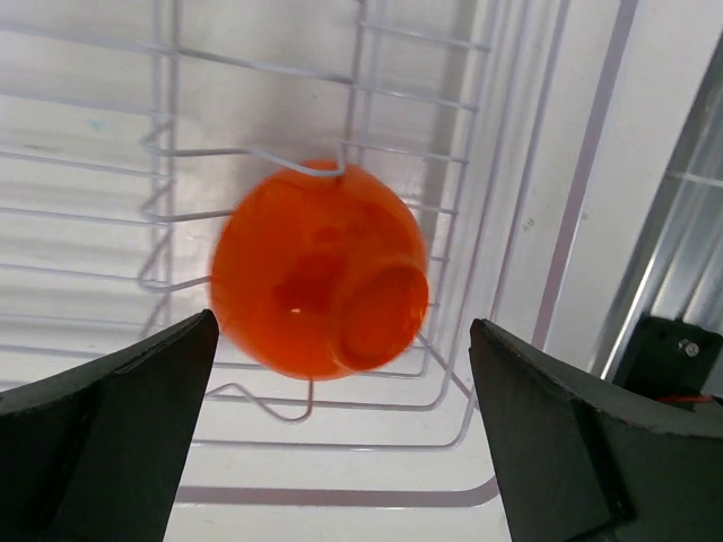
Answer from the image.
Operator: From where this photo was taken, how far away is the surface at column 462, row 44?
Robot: 10.0 inches from the camera.
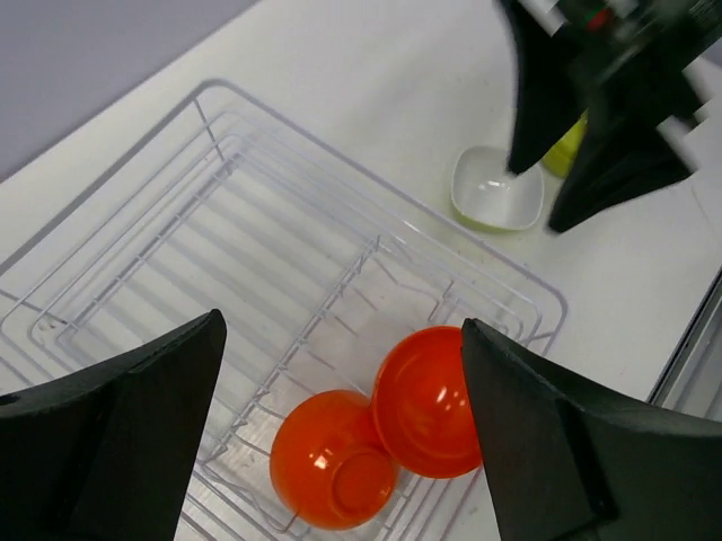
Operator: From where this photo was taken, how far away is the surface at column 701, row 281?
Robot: 20.2 inches from the camera.
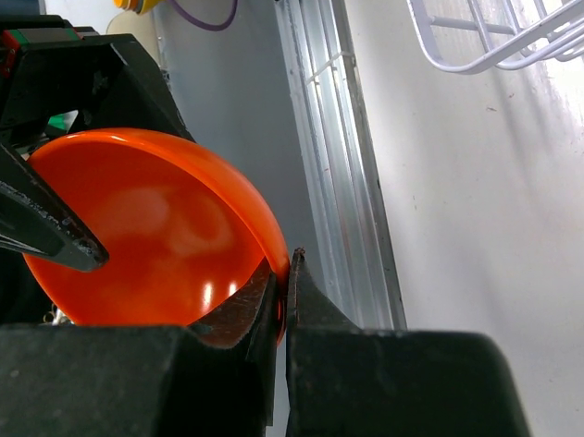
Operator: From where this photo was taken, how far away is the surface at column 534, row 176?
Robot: 8.7 inches from the camera.
